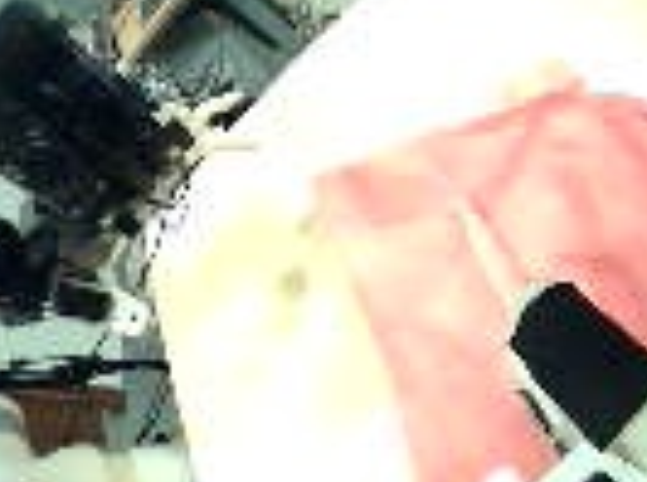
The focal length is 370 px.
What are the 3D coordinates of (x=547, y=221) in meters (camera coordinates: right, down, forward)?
(0.148, -0.015, 0.226)

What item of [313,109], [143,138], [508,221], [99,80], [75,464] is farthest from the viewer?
[313,109]

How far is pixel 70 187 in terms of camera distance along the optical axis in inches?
7.21

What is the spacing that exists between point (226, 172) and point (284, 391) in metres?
0.34

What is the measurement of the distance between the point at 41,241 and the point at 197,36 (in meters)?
1.23

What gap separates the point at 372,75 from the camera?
0.43 meters

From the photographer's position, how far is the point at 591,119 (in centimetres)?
20.8

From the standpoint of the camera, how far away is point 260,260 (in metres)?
0.43

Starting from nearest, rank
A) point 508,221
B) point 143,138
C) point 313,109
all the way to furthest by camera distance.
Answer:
point 143,138 < point 508,221 < point 313,109

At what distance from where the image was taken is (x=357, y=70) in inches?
17.63

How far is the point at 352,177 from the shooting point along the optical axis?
1.058 ft

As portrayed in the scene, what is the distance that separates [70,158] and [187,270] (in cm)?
35.8

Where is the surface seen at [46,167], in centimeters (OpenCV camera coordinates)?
(-15.3, -4.5, 17.0)

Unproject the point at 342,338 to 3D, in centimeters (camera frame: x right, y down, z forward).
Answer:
(1.9, 9.1, 34.0)

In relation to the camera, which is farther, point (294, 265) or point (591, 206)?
point (294, 265)

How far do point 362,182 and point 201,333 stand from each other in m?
0.29

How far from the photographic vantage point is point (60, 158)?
0.570 feet

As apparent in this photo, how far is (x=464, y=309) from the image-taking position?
0.24m

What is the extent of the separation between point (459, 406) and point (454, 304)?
0.07 m

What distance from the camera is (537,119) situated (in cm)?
23.2

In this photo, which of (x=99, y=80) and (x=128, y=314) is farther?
(x=128, y=314)

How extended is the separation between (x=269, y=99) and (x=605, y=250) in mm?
475

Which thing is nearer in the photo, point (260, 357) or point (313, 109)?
point (260, 357)
